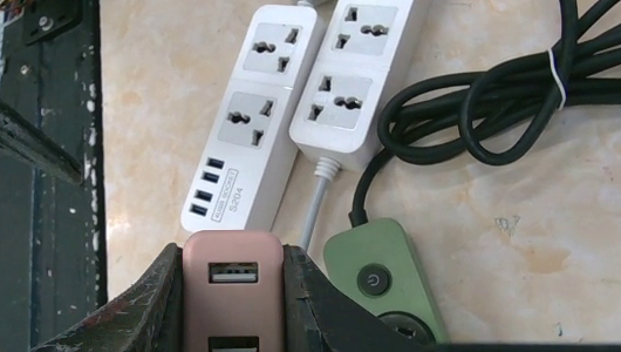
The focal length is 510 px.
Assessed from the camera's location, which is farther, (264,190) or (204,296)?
(264,190)

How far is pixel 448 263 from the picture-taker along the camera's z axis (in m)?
0.28

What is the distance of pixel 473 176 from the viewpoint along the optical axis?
295 millimetres

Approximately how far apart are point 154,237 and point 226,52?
0.15m

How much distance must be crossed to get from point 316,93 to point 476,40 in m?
0.10

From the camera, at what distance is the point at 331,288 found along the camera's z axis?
4.27 inches

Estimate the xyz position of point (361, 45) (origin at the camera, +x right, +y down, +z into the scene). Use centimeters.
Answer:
(3.0, -7.9, 31.2)

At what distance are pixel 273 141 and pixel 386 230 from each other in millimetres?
86

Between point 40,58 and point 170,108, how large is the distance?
17.8cm

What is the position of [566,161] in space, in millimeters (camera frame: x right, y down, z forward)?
(134, -8, 282)

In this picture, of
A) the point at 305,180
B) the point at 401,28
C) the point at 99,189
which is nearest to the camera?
the point at 401,28

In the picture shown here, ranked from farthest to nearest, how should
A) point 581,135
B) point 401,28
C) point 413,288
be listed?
point 401,28
point 581,135
point 413,288

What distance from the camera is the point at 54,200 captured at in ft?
1.30

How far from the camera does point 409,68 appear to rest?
0.33 m

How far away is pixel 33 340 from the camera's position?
1.167 ft

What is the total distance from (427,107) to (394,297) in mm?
102

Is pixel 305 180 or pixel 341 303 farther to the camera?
pixel 305 180

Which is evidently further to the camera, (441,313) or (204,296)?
(441,313)

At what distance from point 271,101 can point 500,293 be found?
0.549 ft

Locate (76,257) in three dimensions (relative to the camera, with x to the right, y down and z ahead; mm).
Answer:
(-179, 62, 370)

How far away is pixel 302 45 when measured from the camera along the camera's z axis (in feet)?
1.04

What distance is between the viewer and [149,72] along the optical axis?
41.2cm

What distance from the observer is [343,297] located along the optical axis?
0.10 meters
